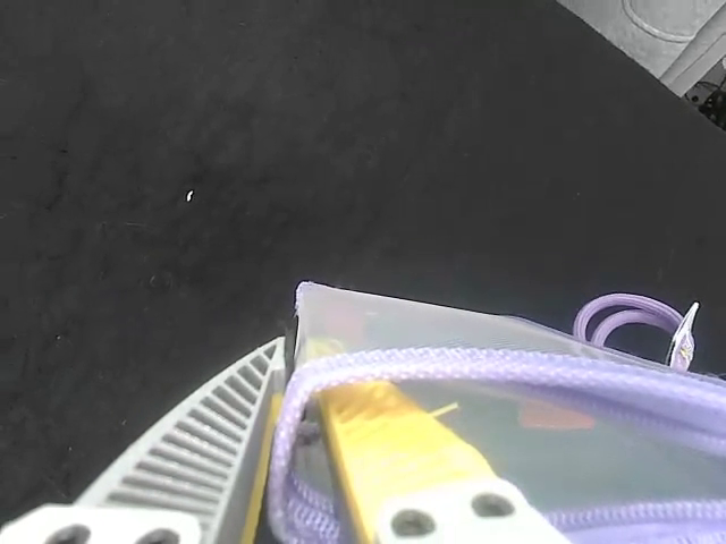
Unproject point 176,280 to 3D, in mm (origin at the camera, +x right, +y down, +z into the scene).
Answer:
(-95, 9, 283)

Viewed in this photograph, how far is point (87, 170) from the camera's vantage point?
0.283 metres

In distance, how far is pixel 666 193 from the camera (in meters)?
0.339

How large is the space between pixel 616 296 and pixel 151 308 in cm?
27.5

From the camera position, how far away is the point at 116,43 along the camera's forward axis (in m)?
0.295

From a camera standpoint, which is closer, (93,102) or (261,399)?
(261,399)

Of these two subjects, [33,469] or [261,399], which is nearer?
[261,399]

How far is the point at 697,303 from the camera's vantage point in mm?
331

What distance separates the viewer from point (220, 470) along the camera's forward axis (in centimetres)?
8.6

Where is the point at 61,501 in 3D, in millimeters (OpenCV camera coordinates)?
(-144, 118, 258)

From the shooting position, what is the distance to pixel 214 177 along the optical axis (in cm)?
29.3

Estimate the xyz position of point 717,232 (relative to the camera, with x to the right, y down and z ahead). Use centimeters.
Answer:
(24.2, -2.1, 34.1)

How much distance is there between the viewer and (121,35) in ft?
0.972

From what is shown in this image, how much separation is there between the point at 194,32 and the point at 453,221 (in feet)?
0.620

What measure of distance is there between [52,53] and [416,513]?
31.8 cm

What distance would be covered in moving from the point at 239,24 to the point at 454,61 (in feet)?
0.438

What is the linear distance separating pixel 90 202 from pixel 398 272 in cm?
17.5

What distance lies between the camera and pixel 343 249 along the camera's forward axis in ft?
0.981

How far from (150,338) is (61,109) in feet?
0.445

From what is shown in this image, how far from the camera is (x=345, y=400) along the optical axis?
0.103m
